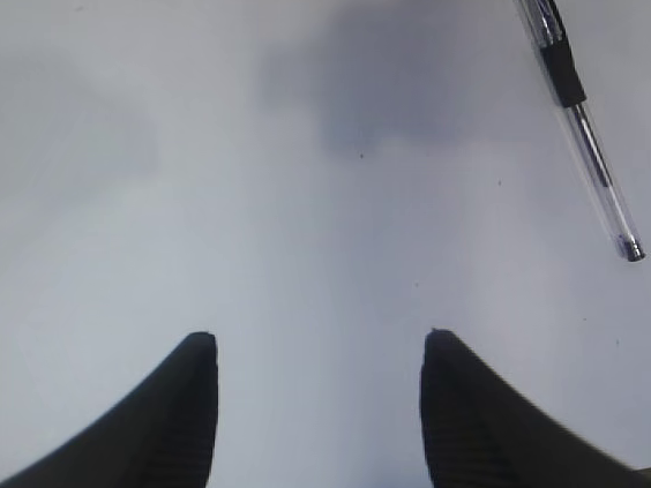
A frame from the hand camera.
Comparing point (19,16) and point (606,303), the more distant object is point (606,303).
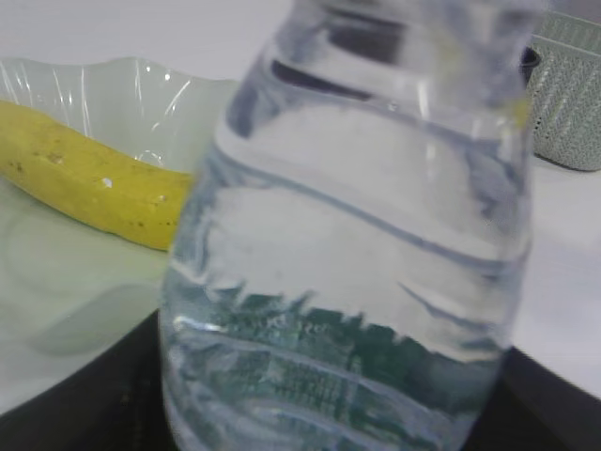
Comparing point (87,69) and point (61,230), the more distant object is point (87,69).
